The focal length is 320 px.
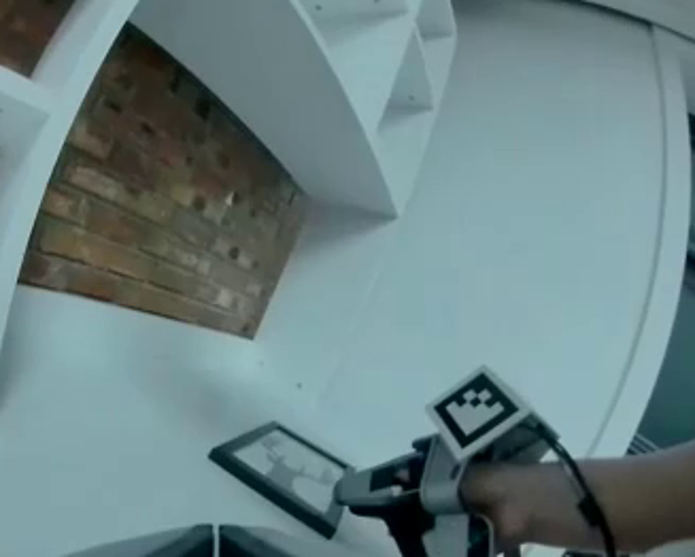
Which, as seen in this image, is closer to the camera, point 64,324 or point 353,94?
point 64,324

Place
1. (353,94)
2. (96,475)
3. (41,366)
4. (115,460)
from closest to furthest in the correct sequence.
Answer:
(96,475) < (115,460) < (41,366) < (353,94)

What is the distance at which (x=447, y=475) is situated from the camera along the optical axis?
21.4 cm

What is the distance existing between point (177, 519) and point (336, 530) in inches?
6.95

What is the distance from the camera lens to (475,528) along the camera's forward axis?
19.7 cm

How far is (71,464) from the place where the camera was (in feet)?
0.487

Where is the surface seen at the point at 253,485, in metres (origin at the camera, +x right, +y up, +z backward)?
(-0.082, -0.206, -0.268)

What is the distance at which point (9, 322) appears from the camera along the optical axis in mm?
269

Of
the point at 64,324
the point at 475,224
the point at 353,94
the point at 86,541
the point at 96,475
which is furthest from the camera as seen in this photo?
the point at 475,224

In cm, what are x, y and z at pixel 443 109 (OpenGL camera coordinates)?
(27.0, 44.8, -90.0)

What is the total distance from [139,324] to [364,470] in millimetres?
452

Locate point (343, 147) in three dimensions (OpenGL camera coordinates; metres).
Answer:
(0.001, 0.243, -0.627)

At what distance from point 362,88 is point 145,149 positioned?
380mm

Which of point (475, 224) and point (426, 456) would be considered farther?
point (475, 224)

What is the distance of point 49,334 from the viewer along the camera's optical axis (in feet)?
1.075

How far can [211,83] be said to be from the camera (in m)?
0.517

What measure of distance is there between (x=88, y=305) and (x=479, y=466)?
0.540m

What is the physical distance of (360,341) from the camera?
0.772 metres

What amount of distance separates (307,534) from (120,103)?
0.675 m

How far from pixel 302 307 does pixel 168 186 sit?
43.7 centimetres

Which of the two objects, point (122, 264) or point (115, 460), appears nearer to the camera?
point (115, 460)

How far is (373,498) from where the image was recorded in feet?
0.807

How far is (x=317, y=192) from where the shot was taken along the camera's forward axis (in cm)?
87.0
